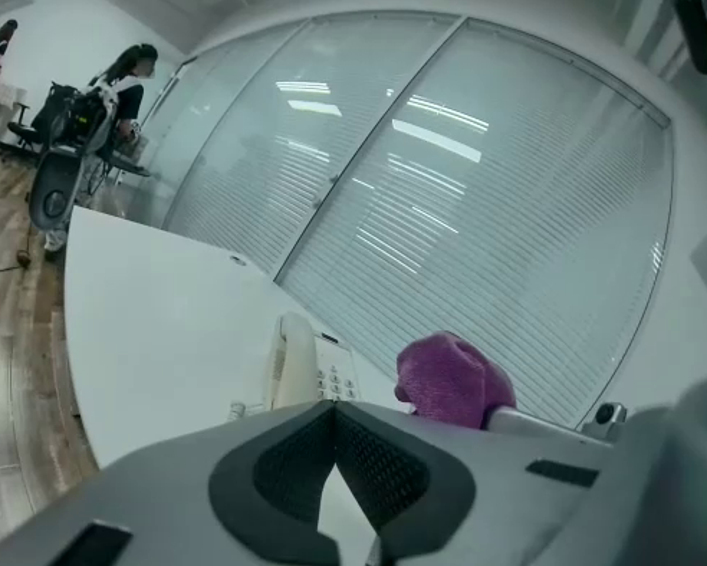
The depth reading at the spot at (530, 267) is 55.4 cm.
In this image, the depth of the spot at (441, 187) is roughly 66.0 cm.
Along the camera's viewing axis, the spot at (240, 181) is 94.3 cm out.
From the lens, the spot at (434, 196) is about 66.4 cm away.
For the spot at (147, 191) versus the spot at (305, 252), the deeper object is the spot at (147, 191).
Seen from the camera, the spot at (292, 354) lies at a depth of 29.1 cm.
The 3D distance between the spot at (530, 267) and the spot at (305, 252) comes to 74.1 cm.
